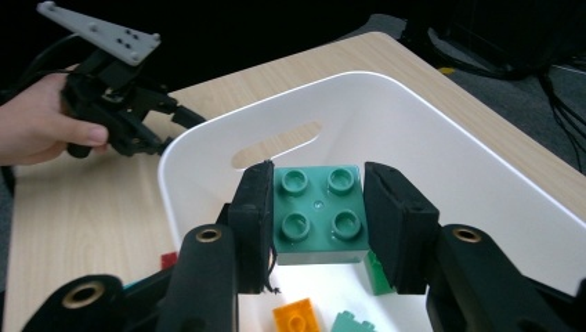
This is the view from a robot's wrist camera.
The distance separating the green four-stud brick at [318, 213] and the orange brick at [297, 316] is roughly 16.6 cm.
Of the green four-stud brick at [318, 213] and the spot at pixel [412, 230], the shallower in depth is the spot at pixel [412, 230].
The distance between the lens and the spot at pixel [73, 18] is 23.6 cm.
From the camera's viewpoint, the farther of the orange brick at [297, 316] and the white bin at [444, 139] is the orange brick.
